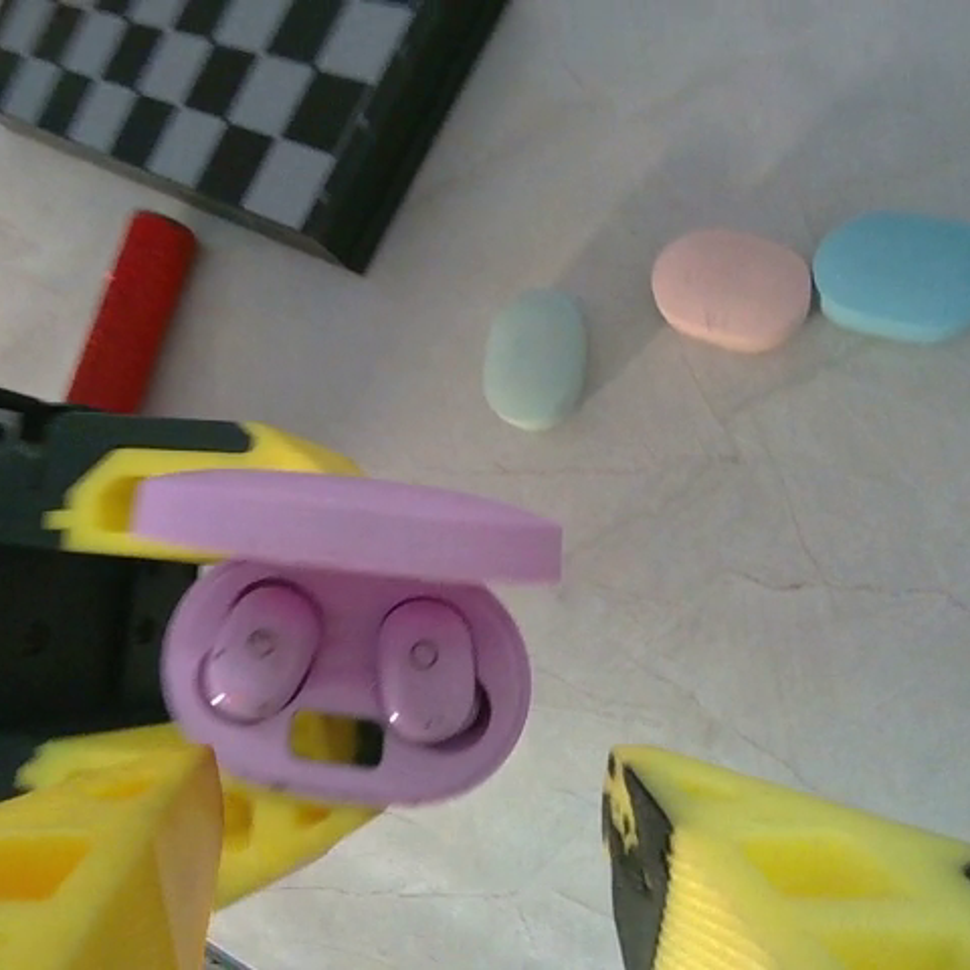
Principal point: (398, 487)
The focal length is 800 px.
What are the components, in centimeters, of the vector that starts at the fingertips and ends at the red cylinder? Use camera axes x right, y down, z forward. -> -15.0, -13.4, 35.0
